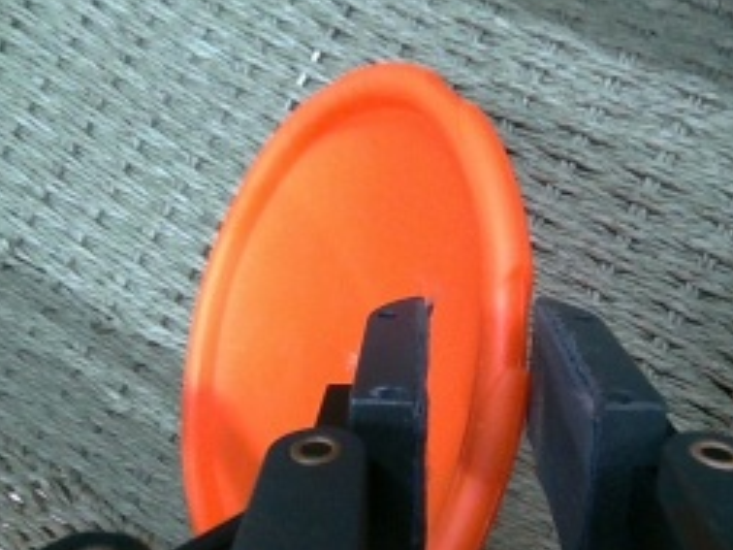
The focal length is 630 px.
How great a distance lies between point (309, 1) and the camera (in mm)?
247

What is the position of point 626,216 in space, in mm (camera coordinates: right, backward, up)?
(85, -201, 19)

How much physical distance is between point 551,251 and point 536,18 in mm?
85

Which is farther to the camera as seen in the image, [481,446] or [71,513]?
[71,513]

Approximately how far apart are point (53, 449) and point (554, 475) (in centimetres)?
20.6

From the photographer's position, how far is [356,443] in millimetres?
71

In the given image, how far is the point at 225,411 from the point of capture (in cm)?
20.4

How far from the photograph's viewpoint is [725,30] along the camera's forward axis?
0.673ft

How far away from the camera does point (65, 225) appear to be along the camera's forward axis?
25.3 centimetres

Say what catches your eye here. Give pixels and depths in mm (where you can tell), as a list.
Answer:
- plate (350, 260)
- basket floor (18, 173): 262 mm

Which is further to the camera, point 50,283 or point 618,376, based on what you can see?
point 50,283

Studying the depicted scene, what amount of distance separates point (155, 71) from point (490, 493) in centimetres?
22.6

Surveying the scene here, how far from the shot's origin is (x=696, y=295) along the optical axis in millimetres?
191

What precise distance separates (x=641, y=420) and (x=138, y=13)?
262 mm

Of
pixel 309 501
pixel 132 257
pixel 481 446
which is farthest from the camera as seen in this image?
pixel 132 257

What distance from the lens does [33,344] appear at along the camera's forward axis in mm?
243

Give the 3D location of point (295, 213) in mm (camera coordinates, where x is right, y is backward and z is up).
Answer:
(-22, -205, 19)

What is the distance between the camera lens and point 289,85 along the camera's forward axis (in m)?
0.242
